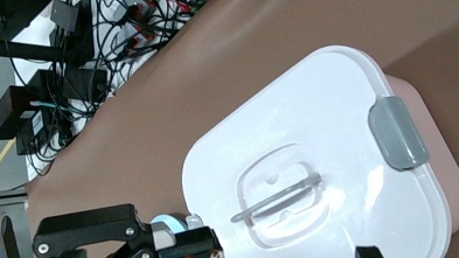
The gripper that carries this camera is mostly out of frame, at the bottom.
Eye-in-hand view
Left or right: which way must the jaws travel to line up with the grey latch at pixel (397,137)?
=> right
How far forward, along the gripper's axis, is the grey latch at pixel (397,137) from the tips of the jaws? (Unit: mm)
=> 228 mm
